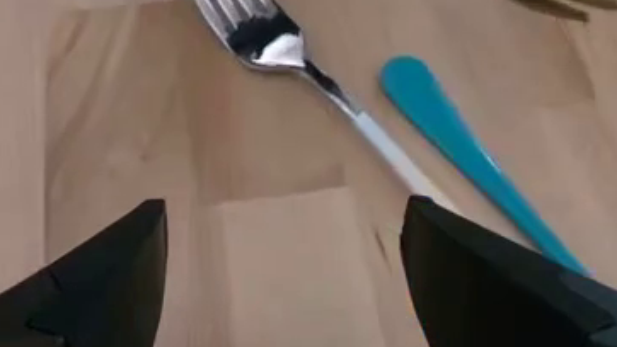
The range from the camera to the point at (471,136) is 186 mm.
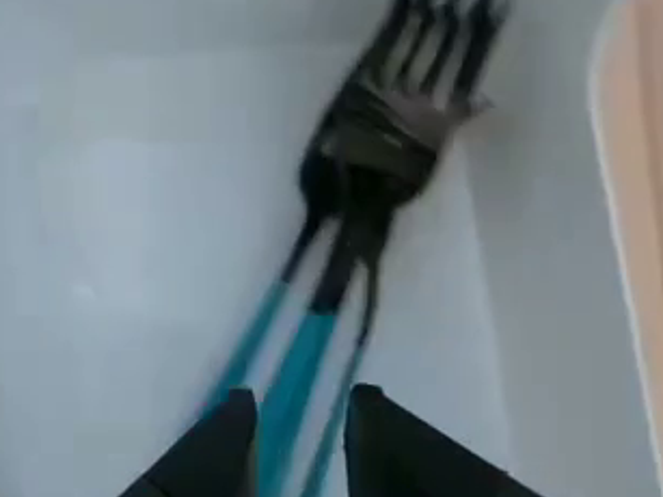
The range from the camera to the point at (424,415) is 204 mm.
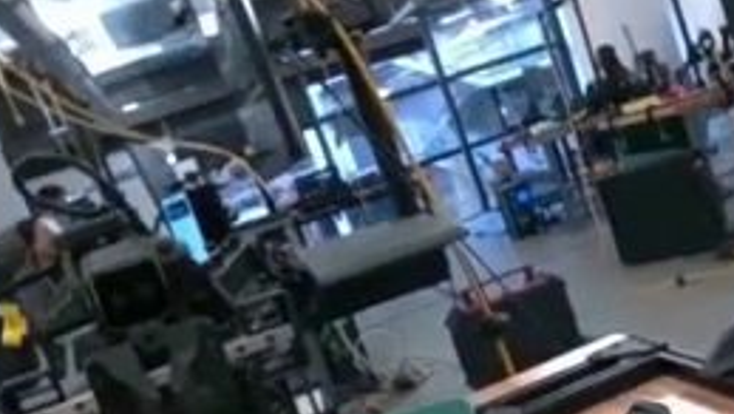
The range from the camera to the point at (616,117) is 5110 mm.
